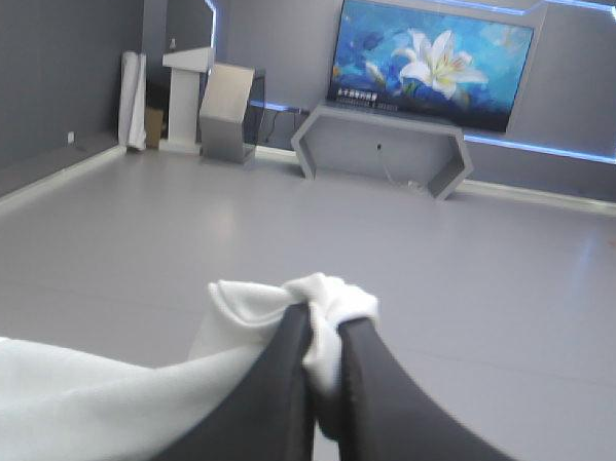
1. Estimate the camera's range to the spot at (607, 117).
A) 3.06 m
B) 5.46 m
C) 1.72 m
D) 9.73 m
B
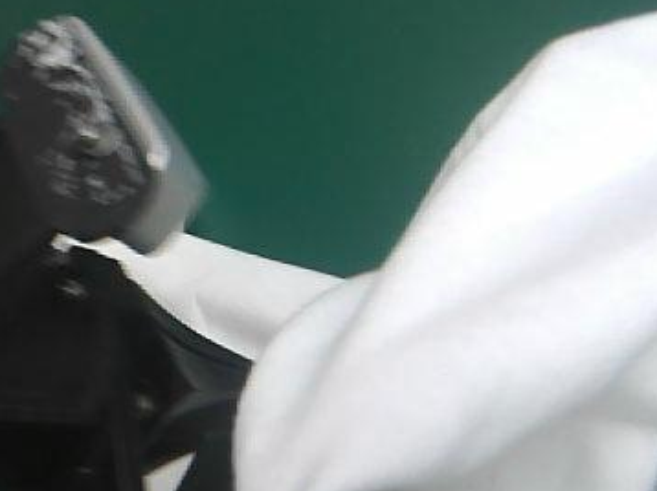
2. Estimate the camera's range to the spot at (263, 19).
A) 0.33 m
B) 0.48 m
B
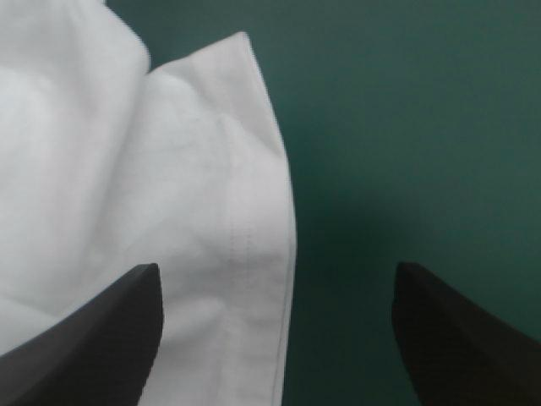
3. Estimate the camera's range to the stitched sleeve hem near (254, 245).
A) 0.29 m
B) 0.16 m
B
